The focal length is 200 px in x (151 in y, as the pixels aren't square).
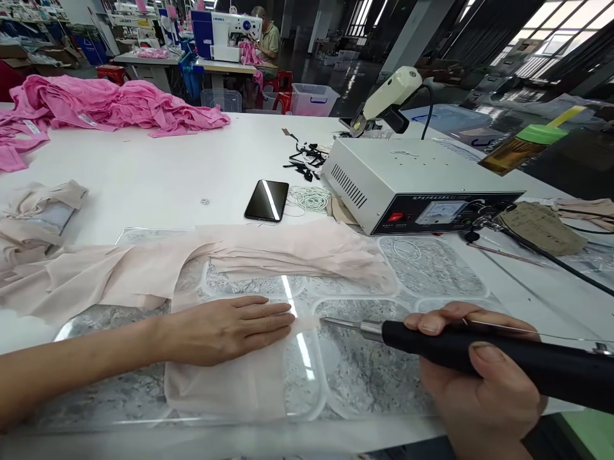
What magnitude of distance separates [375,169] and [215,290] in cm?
38.8

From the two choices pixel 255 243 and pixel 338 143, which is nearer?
pixel 255 243

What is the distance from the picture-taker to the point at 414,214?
417 millimetres

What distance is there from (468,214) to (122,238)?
638mm

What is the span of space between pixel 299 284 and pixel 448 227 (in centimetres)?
37.1

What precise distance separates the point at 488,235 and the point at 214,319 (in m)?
0.612

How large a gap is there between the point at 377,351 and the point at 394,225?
0.881 ft

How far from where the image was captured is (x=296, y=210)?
0.446 metres

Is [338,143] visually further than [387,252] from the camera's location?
Yes

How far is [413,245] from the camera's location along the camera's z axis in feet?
1.473

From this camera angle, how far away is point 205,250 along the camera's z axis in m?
0.287

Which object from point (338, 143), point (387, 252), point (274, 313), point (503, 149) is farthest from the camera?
point (503, 149)

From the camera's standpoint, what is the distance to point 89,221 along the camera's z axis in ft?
0.977

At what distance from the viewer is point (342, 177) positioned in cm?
49.6

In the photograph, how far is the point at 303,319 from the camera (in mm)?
269

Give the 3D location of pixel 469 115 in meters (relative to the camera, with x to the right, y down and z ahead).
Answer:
(1.009, -0.991, 1.590)

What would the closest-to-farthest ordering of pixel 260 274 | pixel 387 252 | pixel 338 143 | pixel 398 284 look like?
pixel 260 274 < pixel 398 284 < pixel 387 252 < pixel 338 143

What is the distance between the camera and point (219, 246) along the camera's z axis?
0.968ft

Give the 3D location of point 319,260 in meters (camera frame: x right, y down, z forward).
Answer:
(0.015, 0.062, 0.313)

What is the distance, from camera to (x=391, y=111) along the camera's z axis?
69.9cm

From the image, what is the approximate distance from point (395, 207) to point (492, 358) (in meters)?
0.277

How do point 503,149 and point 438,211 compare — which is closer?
point 438,211

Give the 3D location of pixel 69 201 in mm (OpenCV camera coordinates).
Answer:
(-425, -69, 274)
